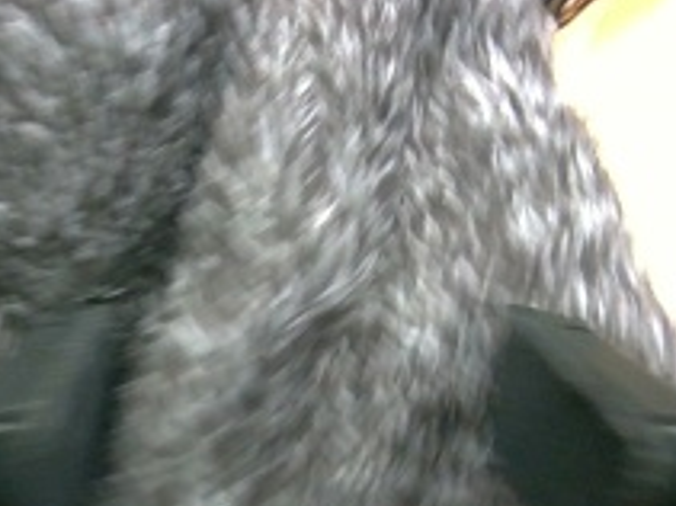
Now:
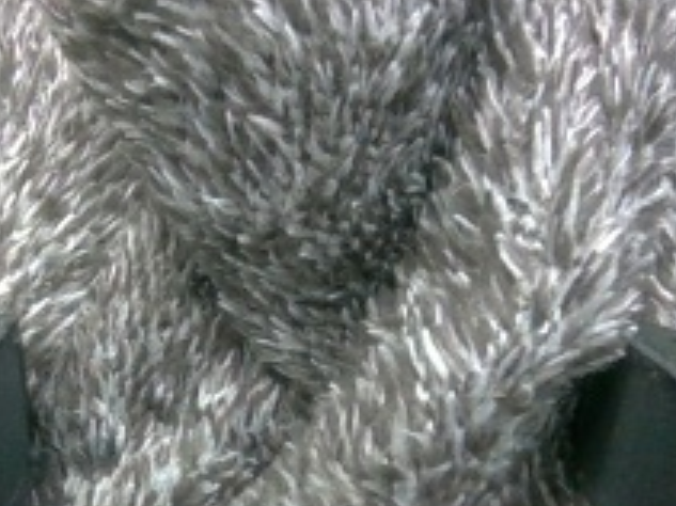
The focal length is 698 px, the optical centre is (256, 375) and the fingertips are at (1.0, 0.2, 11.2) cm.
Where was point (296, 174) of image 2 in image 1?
[73, 177]
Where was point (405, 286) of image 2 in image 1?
[177, 277]
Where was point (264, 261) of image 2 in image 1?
[51, 261]
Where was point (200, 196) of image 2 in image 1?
out of view
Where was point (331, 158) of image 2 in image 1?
[103, 161]
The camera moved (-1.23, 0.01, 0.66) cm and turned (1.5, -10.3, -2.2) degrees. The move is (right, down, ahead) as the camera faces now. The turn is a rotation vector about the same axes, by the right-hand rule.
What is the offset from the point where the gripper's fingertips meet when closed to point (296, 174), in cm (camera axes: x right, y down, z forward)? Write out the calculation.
Same point in image 1: (73, 177)
Lens distortion: small
Corrected for the turn = (73, 177) rotated by (-1.5, 10.3, 2.2) degrees = (210, 198)
Disparity in x = 210 − 296 = -86 px
Pixels from centre = 210 − 256 = -46 px
Depth = (focal length × move right − pixels from centre × move ahead) ÷ disparity = (698 × (-1.23) − (-46) × 0.66) ÷ (-86) = (-858.54 − (-30.36)) ÷ (-86) = -828.18 ÷ (-86) = 9.6 cm
Right of the camera = (x − centre x) × depth ÷ focal length = (296 − 256) × 9.6 ÷ 698 = 0.6 cm
Down from the camera = (y − centre y) × depth ÷ focal length = (174 − 375) × 9.6 ÷ 698 = -2.8 cm
Offset = (right, down, depth) − fingertips = (0.6, -2.8, 9.6) − (1.0, 0.2, 11.2) = (-0.4, -3.0, -1.6) cm
Between the fingers? no
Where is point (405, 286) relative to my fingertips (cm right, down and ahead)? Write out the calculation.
Same point in image 1: (177, 277)
Lens distortion: small
Corrected for the turn = (177, 277) rotated by (-1.5, 10.3, 2.2) degrees = (306, 295)
Disparity in x = 306 − 405 = -99 px
Pixels from centre = 306 − 256 = 50 px
Depth = (focal length × move right − pixels from centre × move ahead) ÷ disparity = (698 × (-1.23) − 50 × 0.66) ÷ (-99) = (-858.54 − 33) ÷ (-99) = -891.54 ÷ (-99) = 9.0 cm
Right of the camera = (x − centre x) × depth ÷ focal length = (405 − 256) × 9.0 ÷ 698 = 1.9 cm
Down from the camera = (y − centre y) × depth ÷ focal length = (286 − 375) × 9.0 ÷ 698 = -1.1 cm
Offset = (right, down, depth) − fingertips = (1.9, -1.1, 9.0) − (1.0, 0.2, 11.2) = (0.9, -1.3, -2.2) cm
Between the fingers? no
